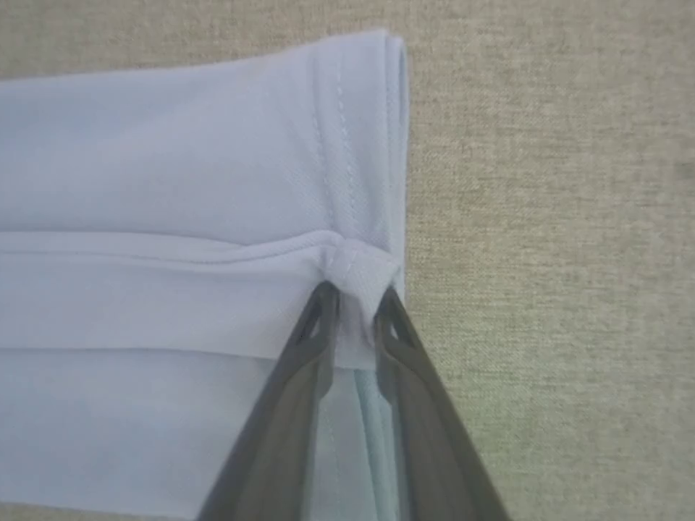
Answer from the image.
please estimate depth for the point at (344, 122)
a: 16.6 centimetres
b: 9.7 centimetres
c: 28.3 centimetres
b
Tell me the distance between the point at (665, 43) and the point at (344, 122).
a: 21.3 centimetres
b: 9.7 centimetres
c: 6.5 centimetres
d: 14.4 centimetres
b
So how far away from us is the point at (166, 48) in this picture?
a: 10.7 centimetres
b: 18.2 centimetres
a
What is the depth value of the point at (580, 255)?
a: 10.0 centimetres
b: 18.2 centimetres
a
